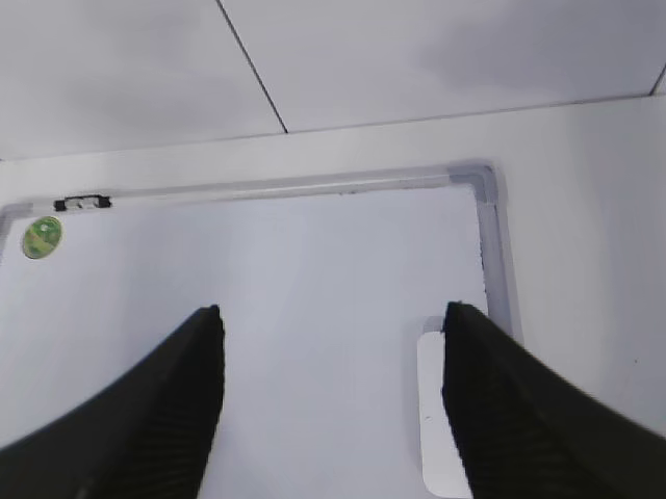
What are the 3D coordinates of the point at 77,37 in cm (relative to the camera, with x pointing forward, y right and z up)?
(48.7, -24.4, 18.3)

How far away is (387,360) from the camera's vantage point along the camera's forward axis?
0.485 m

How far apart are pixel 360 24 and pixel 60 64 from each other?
308mm

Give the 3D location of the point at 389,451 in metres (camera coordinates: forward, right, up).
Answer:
(0.456, 0.048, -0.197)

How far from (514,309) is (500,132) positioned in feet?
0.635

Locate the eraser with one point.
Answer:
[444,417]

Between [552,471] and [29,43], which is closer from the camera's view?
[552,471]

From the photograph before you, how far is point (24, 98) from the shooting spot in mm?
573

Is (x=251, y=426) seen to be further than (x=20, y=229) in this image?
No

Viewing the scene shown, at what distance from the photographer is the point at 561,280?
1.577ft

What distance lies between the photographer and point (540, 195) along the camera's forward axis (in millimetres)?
514

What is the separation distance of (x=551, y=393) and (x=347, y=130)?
535 mm

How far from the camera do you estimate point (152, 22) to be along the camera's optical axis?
0.467 m

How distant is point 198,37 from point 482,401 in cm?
46.8

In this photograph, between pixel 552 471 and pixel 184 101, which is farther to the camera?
pixel 184 101

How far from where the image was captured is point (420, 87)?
21.06 inches

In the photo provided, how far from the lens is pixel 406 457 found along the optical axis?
45.2 centimetres

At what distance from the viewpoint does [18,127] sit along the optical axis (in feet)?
2.043
